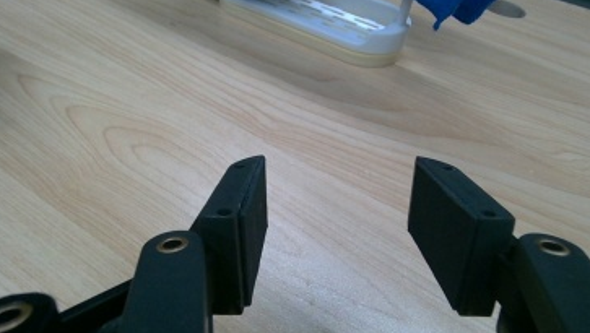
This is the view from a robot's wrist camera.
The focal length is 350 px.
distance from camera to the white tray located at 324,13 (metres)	0.290
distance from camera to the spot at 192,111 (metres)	0.210
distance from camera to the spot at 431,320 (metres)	0.136
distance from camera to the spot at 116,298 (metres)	0.066
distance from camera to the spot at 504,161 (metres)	0.206
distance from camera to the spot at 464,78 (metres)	0.265
